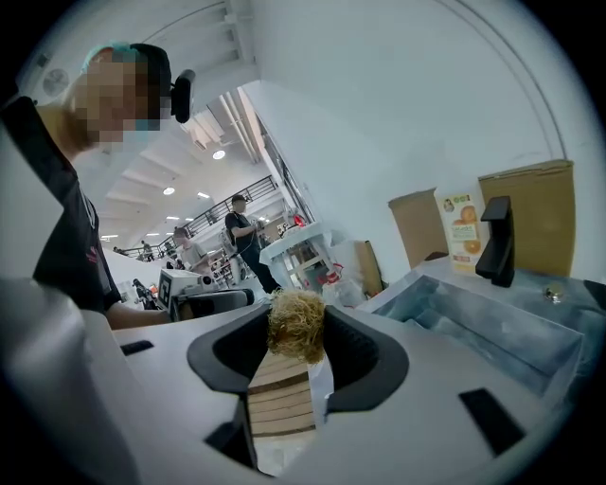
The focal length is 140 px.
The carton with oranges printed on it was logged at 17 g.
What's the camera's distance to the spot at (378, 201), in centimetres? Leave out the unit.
63.9
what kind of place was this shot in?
indoor workshop or lab with white walls
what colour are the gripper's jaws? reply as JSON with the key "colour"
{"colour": "black"}
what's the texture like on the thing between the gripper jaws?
It's rough and stringy, like a bundle of tangled fibres.
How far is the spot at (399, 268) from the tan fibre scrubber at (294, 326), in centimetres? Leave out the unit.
81.9
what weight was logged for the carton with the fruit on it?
The carton was logged at 17 g.
